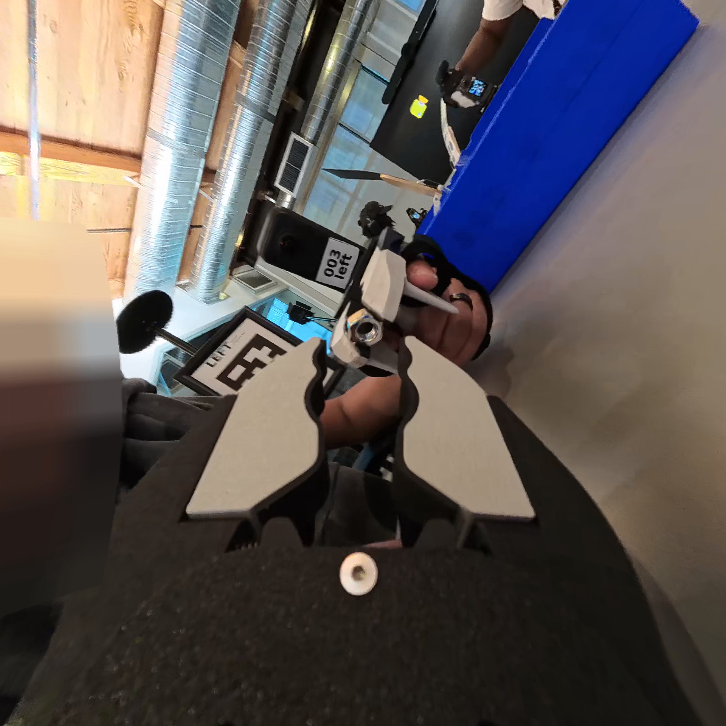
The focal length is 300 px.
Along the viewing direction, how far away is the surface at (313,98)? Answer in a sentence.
From the viewpoint of this photo, the surface at (313,98) is 381.8 cm away.
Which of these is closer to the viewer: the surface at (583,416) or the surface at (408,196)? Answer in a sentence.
Comparing how far the surface at (583,416) and the surface at (408,196) are from the camera, the nearer is the surface at (583,416).
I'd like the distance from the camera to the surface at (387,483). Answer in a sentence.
The camera sees the surface at (387,483) at a depth of 37.0 cm.
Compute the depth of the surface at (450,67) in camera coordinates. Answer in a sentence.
The surface at (450,67) lies at roughly 303.6 cm from the camera.
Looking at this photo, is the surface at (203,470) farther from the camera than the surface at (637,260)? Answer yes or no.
No.
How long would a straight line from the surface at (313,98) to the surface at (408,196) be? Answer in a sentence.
The distance of the surface at (313,98) from the surface at (408,196) is about 167.4 cm.
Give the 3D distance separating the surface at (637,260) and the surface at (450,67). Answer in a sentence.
A straight line from the surface at (637,260) to the surface at (450,67) would be 414.1 cm long.
